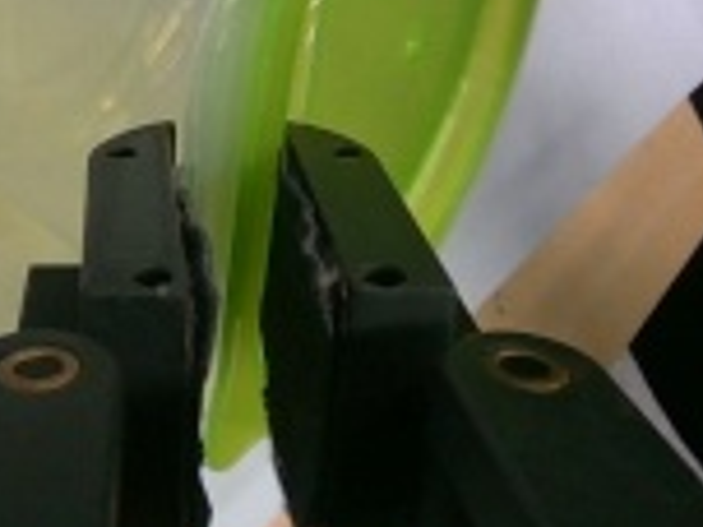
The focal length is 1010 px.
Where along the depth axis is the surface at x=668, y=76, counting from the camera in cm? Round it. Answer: around 40 centimeters
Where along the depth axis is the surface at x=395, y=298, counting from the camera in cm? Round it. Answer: around 8 centimeters
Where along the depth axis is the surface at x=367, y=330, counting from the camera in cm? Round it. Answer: around 8 centimeters
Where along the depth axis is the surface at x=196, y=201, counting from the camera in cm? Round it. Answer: around 10 centimeters
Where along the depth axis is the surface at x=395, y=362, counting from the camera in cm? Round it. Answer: around 8 centimeters
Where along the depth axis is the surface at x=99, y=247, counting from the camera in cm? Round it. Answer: around 8 centimeters
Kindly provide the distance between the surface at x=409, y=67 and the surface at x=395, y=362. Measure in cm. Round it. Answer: around 10 centimeters
